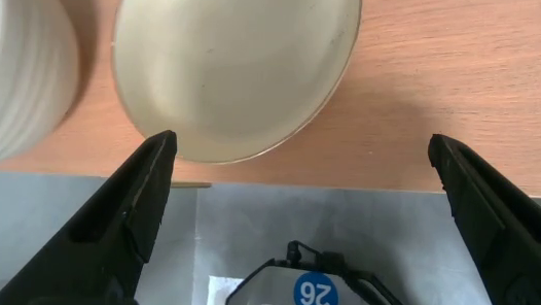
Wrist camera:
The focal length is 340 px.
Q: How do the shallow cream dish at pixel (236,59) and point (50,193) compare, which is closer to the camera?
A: The shallow cream dish at pixel (236,59), by the look of it.
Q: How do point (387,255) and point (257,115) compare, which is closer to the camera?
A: Point (257,115), by the look of it.
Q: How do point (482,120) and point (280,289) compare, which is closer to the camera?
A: Point (482,120), by the look of it.
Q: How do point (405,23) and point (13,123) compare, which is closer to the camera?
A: Point (405,23), by the look of it.
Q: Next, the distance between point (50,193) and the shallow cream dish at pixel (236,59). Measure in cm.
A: roughly 70.3 cm
